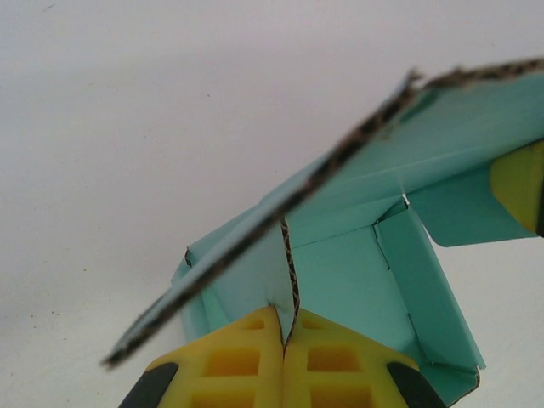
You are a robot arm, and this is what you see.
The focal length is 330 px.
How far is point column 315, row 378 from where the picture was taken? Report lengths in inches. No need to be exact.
2 in
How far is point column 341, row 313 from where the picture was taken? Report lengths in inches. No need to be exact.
9 in
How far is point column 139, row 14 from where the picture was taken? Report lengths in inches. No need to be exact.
11 in
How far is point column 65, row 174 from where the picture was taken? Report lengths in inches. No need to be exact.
9 in
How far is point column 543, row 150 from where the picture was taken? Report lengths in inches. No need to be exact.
4 in
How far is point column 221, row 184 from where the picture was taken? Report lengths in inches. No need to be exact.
9 in
